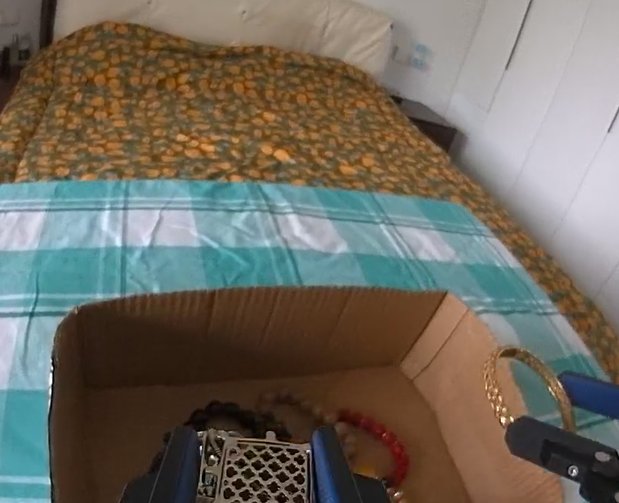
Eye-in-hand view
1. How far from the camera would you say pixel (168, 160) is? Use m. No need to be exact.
1.22
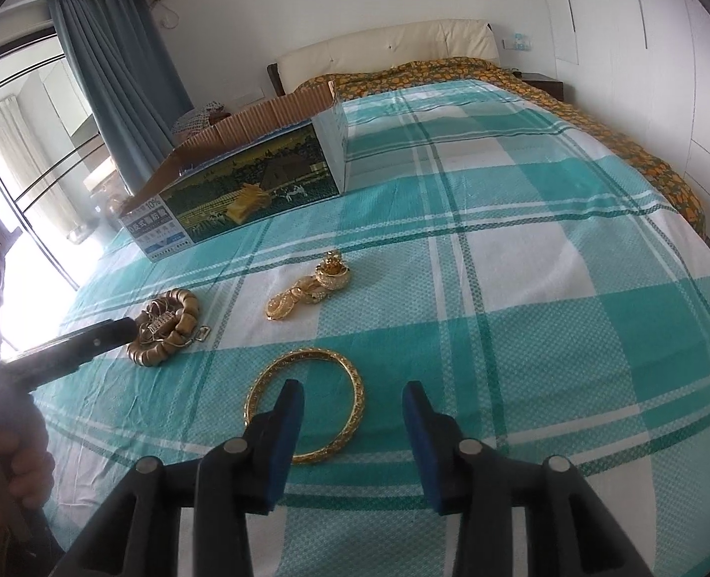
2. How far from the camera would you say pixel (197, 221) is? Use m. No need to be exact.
0.31
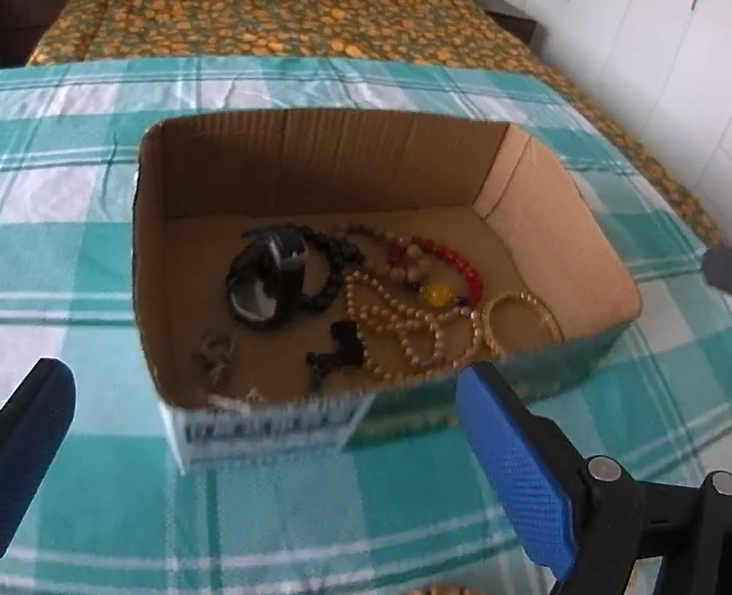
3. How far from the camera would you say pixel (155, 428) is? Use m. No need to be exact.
0.25
